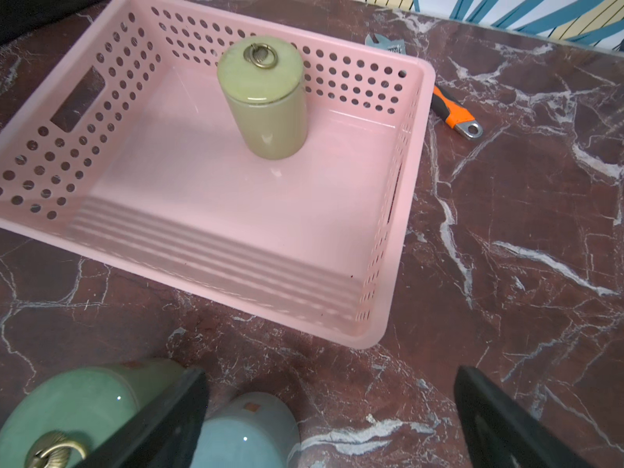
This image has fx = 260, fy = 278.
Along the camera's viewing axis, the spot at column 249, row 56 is 9.3 in out.
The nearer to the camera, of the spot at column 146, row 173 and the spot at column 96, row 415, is the spot at column 96, row 415.
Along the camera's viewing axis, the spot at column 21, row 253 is 11.6 in out.
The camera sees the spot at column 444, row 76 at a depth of 13.8 in.
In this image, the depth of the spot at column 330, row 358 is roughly 9.7 in.
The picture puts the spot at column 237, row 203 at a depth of 11.8 in.
